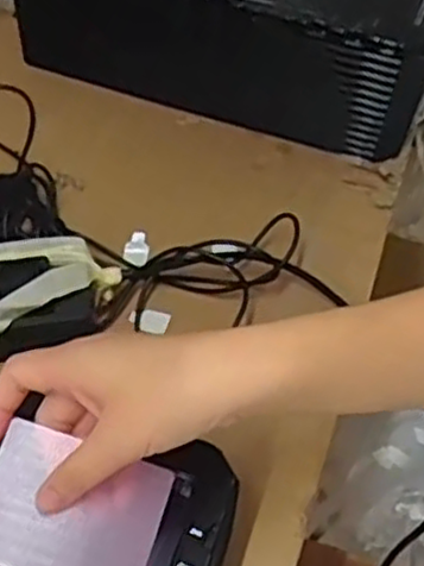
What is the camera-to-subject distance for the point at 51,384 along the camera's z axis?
0.393 metres

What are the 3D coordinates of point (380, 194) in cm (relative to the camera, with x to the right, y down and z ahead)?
(12.9, -6.7, 66.2)

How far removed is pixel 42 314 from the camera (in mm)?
539

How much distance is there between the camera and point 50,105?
70.8 cm

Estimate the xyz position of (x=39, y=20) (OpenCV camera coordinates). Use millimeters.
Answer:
(-146, -218, 700)

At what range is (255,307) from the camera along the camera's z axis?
608 mm

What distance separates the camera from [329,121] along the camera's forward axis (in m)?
0.676

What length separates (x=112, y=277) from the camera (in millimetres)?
577

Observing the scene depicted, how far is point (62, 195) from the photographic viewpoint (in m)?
0.666

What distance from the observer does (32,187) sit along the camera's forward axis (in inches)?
24.63

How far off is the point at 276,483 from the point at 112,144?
1.045 ft

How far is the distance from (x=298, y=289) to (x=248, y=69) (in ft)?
0.594

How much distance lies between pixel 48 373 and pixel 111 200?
0.967 ft

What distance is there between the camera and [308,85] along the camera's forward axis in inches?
25.72

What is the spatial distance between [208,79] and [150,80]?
5.4 cm

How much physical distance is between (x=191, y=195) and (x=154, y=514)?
32.2 cm

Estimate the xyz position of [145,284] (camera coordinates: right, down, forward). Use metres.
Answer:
(-0.049, 0.002, 0.595)
